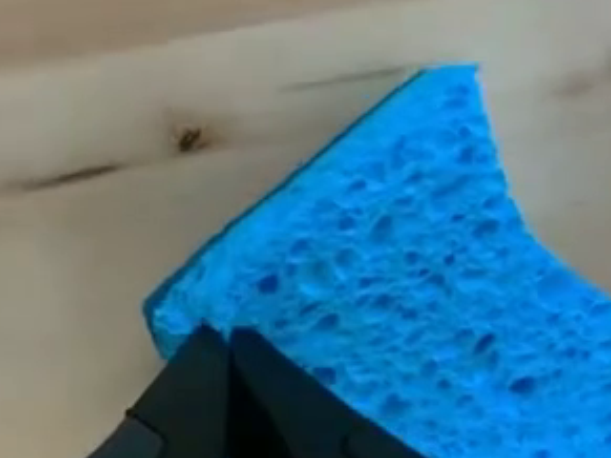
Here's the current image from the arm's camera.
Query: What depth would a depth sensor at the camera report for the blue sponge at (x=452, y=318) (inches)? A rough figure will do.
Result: 5 inches from the camera.
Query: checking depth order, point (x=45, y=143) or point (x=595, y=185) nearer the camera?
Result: Point (x=45, y=143) sits closer.
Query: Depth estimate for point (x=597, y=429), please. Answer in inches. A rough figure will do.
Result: Somewhere near 5 inches.
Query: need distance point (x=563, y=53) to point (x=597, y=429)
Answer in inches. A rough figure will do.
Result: Estimated: 3 inches.
